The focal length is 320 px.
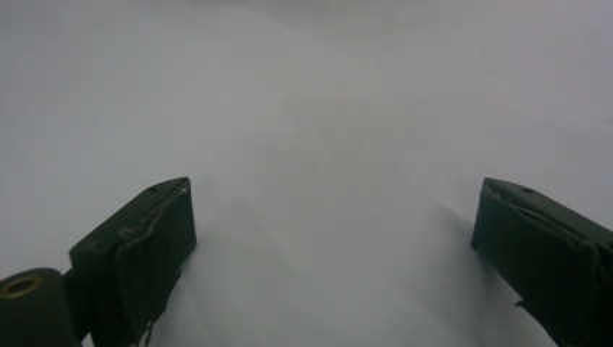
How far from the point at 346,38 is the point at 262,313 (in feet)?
0.433

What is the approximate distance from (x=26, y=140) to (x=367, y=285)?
14.2 cm

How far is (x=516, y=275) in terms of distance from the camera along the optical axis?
7.1 cm

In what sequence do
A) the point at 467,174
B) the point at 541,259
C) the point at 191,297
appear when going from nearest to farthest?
the point at 541,259 → the point at 191,297 → the point at 467,174

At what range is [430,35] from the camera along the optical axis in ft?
0.522

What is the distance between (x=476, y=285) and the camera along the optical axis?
0.314ft

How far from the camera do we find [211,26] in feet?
0.543

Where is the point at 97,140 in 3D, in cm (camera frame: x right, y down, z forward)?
(-8.4, -1.3, 12.5)

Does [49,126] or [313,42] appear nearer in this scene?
[49,126]

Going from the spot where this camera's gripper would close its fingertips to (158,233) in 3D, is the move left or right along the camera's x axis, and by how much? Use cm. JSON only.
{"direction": "left", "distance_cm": 4.2}

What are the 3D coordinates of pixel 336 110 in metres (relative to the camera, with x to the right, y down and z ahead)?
(0.013, -0.026, 0.132)

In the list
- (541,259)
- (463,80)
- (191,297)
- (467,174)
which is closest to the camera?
(541,259)

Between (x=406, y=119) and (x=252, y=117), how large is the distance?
6.4 centimetres

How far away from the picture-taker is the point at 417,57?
15.0 centimetres

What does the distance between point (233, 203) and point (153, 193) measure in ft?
0.115

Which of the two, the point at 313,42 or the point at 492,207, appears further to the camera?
the point at 313,42

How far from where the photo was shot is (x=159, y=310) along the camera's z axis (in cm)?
7.1

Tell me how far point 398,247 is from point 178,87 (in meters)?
0.115

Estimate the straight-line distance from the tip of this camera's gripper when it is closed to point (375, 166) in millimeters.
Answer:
19

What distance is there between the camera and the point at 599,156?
4.68 inches

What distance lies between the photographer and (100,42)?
6.26 inches

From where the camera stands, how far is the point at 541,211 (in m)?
0.066

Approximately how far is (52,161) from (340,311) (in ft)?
0.394

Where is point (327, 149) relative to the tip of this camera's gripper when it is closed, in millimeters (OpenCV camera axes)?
(-1, -16, 9)

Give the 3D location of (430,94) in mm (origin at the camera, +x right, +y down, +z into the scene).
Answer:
(54, -34, 137)

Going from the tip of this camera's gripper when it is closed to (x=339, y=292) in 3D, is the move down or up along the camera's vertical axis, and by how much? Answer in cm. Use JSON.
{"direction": "down", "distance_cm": 2.9}

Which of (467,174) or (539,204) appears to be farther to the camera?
(467,174)
